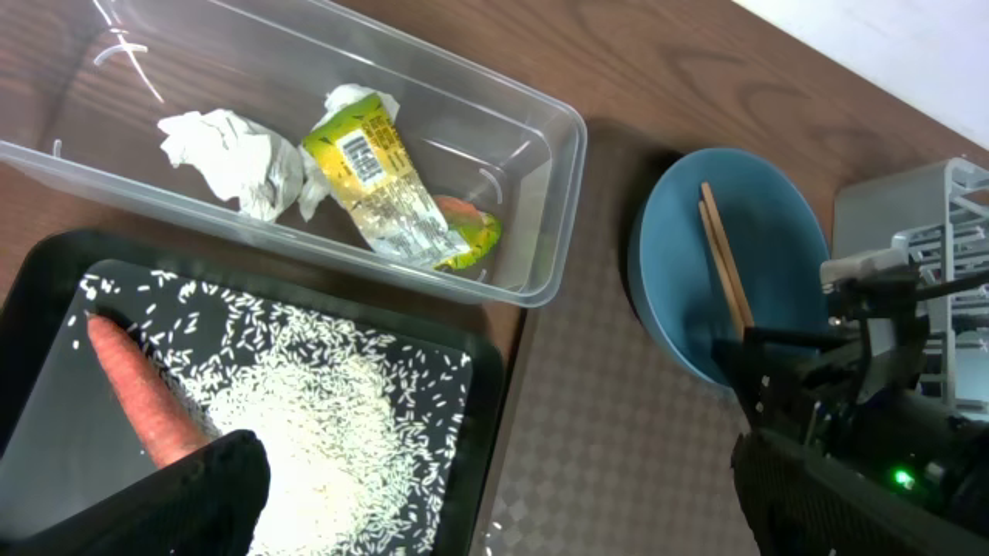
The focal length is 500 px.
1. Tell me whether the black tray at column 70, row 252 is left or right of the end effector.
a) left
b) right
a)
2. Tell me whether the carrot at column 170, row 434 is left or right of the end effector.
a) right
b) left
b)
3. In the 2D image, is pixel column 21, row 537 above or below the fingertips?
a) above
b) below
b)
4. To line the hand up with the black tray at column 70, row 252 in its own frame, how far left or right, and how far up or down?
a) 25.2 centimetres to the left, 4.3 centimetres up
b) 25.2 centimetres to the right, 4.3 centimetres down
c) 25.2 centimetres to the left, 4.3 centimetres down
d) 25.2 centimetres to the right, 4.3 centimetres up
c)
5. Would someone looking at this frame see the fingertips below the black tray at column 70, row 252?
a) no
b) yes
b)
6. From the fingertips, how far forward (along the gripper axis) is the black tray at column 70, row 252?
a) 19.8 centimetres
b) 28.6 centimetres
a)
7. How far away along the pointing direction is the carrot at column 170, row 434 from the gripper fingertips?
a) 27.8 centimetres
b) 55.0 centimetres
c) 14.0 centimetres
c)
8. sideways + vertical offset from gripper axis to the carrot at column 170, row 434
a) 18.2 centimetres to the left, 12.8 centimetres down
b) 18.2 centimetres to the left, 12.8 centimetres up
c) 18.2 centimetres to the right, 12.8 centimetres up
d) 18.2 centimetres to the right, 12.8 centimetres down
a)
